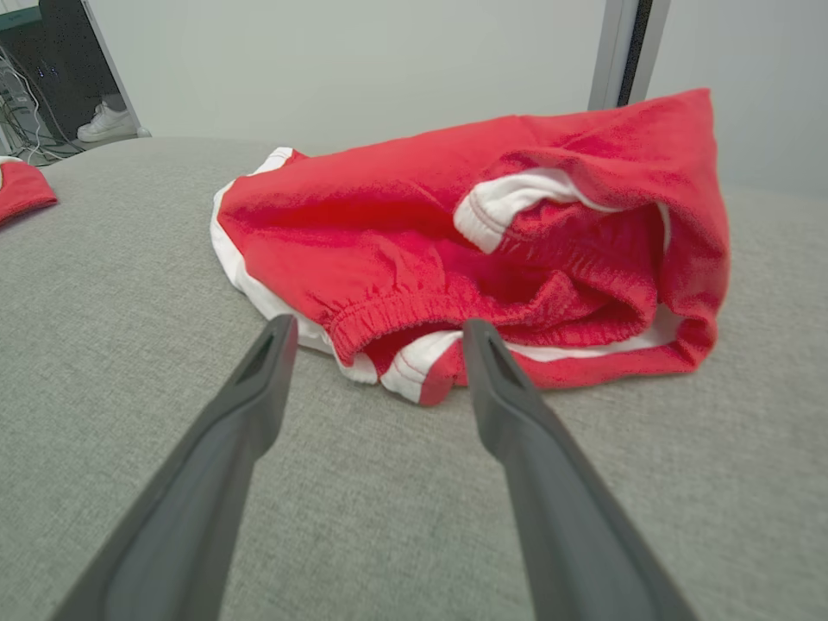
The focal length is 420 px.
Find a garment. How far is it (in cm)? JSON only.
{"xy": [439, 233], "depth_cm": 20.2}
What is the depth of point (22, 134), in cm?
157.5
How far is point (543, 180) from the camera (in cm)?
14.4
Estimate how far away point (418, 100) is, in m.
0.633
